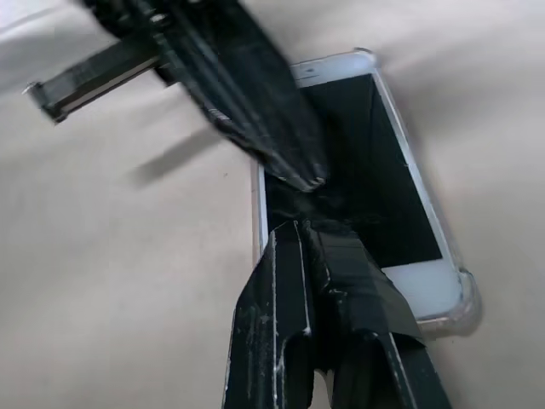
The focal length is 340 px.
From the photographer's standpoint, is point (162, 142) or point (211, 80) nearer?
point (211, 80)

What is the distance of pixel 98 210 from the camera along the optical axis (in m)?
0.128

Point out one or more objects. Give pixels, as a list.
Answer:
- clear plastic phone case [463, 301]

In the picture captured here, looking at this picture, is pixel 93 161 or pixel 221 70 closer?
pixel 221 70

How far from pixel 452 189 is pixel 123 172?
0.393 ft

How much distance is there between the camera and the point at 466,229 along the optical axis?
0.097 m

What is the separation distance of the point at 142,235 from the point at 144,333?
3.4 centimetres

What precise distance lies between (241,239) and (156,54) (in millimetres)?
71

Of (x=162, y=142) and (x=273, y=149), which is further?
(x=162, y=142)

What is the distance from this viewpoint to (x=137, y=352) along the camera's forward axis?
0.097 metres

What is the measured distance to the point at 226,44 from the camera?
102mm

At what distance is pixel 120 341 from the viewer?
0.100 m

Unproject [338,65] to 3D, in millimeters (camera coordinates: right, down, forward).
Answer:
(29, -57, 138)

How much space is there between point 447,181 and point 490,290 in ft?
0.115

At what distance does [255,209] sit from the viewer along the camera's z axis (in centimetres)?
11.2

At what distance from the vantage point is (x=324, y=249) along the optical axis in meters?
0.076

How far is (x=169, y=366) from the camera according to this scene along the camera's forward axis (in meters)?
0.092

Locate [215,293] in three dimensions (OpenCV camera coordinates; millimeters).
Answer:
(-15, 27, 100)
